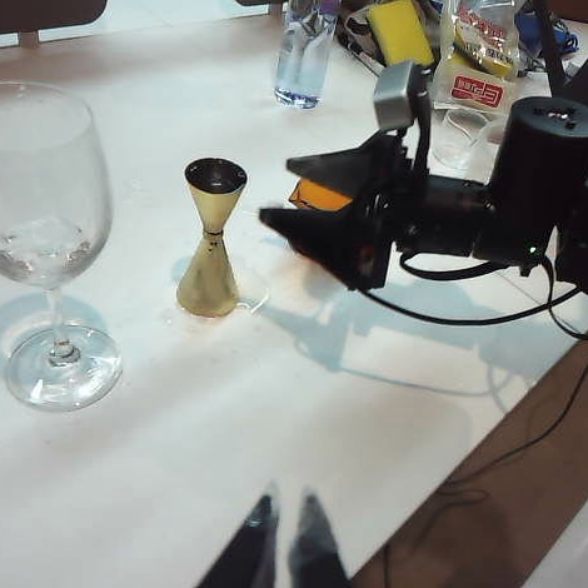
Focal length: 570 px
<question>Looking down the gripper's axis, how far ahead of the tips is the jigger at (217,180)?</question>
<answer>Still 0.325 m.</answer>
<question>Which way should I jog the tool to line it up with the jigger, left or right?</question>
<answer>Should be left.</answer>
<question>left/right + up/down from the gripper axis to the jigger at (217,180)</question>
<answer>Move 0.084 m left and 0.049 m down.</answer>
